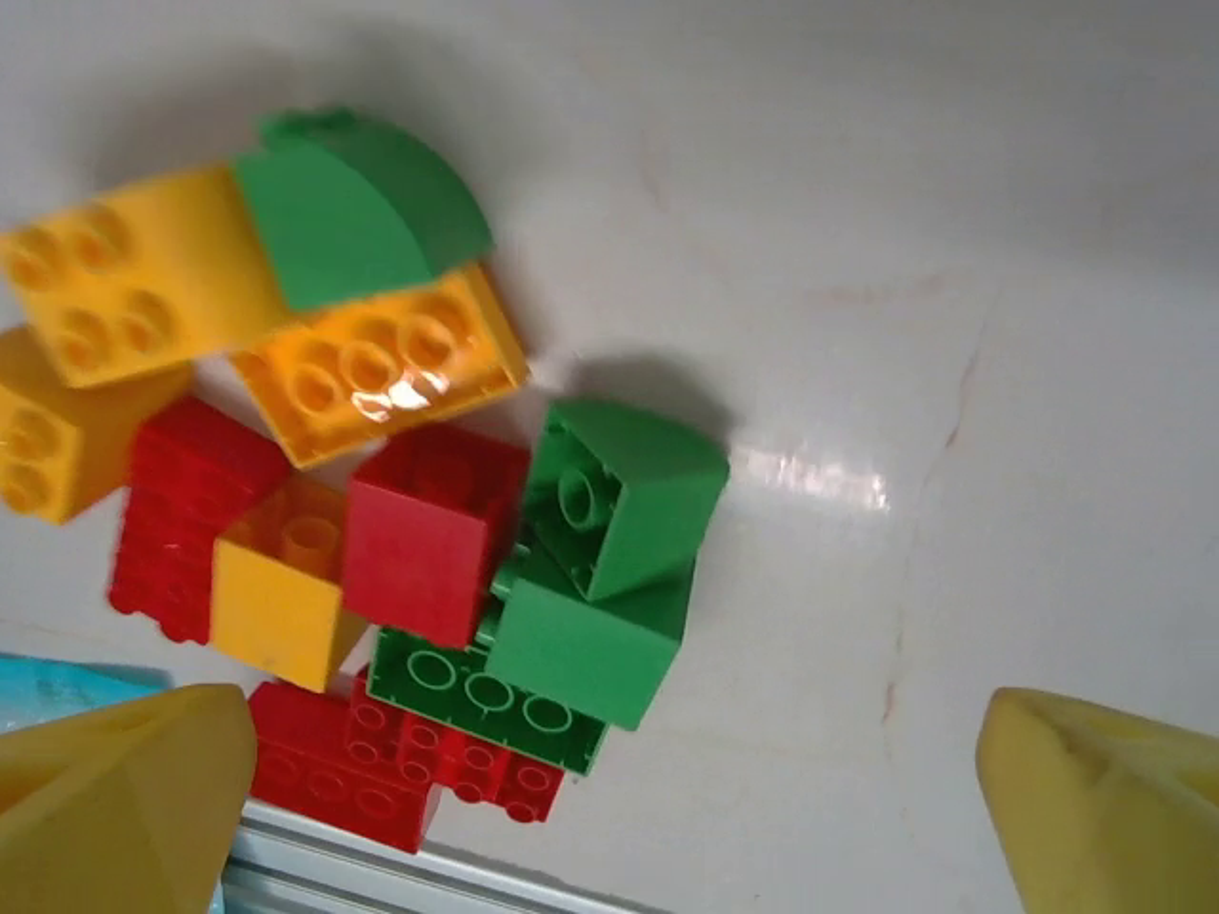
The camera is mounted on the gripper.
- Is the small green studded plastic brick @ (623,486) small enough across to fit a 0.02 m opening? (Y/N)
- N
